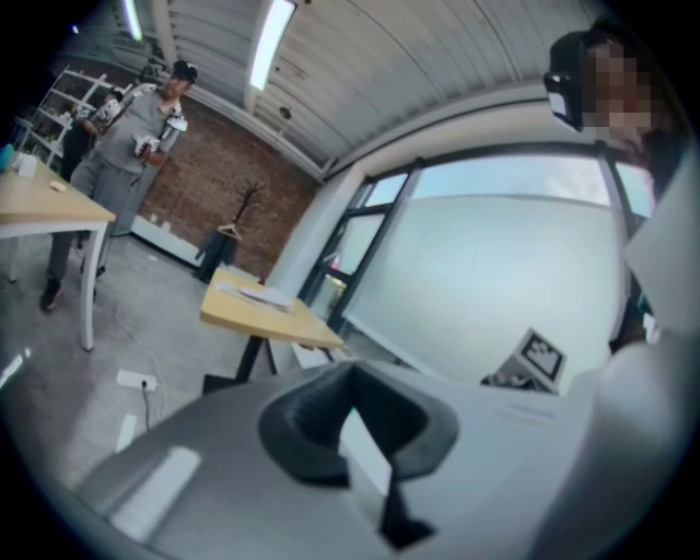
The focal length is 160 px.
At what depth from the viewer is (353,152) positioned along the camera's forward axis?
2.076m

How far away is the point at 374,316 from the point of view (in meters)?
1.248

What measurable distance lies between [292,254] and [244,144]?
7.350ft

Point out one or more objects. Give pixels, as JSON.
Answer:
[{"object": "person", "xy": [131, 131]}]

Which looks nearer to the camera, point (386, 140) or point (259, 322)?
point (259, 322)

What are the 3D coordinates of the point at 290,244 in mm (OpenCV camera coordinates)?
(-1054, -601, 2711)

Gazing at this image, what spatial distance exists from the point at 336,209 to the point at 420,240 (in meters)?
1.374

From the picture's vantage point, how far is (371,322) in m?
1.242

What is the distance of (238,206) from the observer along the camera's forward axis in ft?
7.734

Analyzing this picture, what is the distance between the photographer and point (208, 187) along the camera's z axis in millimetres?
1986

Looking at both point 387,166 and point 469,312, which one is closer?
point 469,312

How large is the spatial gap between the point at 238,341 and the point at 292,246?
1.588 m

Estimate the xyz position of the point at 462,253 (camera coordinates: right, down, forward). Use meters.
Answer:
(0.696, -0.164, 0.914)

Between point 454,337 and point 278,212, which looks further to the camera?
point 278,212

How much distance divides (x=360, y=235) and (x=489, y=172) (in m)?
1.437

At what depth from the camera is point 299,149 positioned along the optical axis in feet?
8.834

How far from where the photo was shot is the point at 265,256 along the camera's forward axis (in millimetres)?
2805

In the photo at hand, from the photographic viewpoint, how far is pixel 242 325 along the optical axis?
1.509 ft
